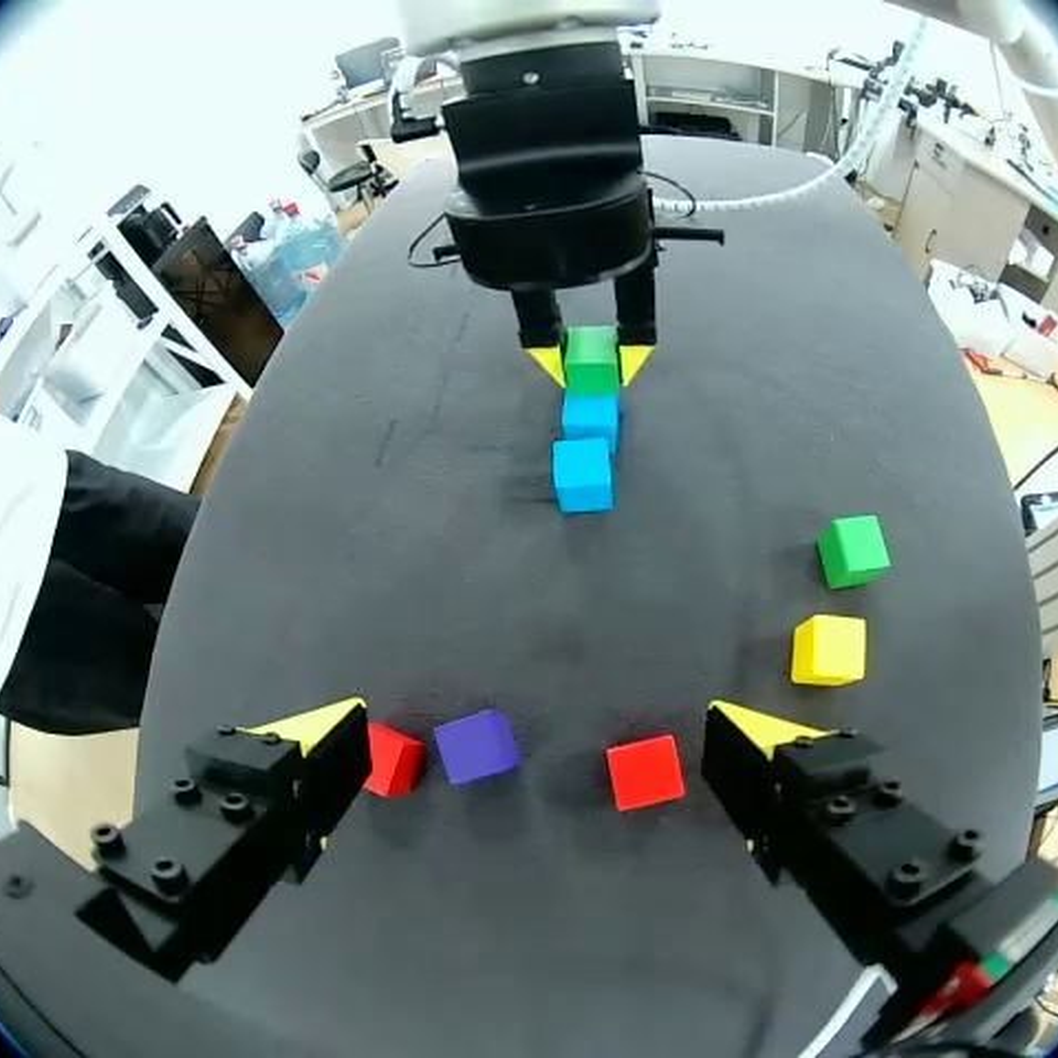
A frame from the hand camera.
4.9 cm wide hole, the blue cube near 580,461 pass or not yes
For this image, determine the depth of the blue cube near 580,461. 24.9 cm
